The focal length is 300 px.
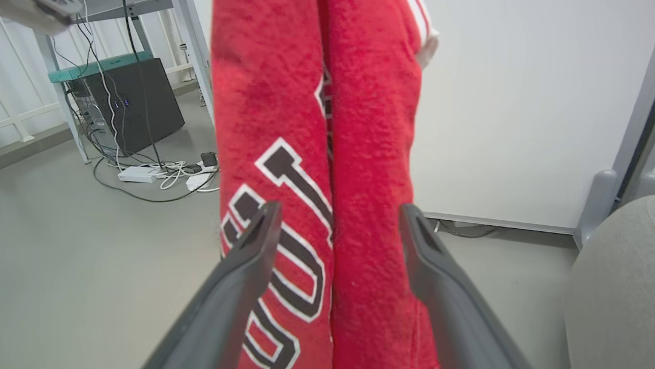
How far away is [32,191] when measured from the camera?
1518mm

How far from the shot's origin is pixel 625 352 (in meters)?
0.266

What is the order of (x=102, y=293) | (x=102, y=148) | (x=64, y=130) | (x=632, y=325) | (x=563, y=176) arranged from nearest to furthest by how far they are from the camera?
(x=632, y=325) → (x=563, y=176) → (x=102, y=293) → (x=102, y=148) → (x=64, y=130)

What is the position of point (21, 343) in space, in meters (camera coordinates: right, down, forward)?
(-0.774, 0.399, 0.718)

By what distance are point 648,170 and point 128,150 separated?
2090 millimetres

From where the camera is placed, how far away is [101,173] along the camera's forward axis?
1.564m

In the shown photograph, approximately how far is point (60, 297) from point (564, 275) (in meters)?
1.341

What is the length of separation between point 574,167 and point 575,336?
14.88 inches

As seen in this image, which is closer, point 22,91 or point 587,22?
point 587,22

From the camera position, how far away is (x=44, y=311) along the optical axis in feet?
2.632

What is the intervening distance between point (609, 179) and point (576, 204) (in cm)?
8.5

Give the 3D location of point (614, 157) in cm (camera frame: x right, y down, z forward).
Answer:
(58.7, -5.7, 55.9)

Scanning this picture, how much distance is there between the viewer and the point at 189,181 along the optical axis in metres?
1.320

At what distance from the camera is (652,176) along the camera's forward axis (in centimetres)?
54.0

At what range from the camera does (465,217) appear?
767 millimetres

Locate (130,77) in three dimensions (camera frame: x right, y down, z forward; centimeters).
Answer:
(-105.5, -57.0, 162.6)

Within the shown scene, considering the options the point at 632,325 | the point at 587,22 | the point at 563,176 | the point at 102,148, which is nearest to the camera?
the point at 632,325

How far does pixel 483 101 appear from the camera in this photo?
0.609 metres

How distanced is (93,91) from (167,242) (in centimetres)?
102.7

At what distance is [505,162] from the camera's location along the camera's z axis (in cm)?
65.3

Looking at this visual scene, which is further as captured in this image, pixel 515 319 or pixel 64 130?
pixel 64 130

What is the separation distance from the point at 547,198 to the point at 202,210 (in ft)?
3.539

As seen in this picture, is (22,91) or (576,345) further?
(22,91)
